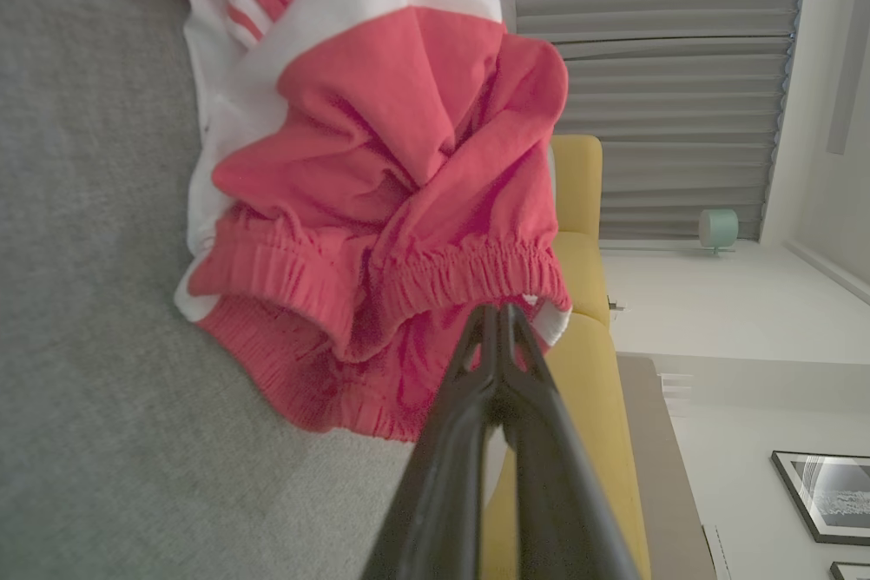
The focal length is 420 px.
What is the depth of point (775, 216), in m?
3.522
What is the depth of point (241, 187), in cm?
12.6
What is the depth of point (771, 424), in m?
1.952
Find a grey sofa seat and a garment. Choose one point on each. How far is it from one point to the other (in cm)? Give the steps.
Grey sofa seat: pixel (131, 472), depth ≈ 11.3 cm
Garment: pixel (374, 220), depth ≈ 14.1 cm
Difference in the image plane ≈ 9.6 cm
Depth difference = 14.1 - 11.3 = 2.8 cm
Straight-line distance = √(difference in the image plane² + depth difference²) = √(9.6² + 2.8²) = 10.0 cm
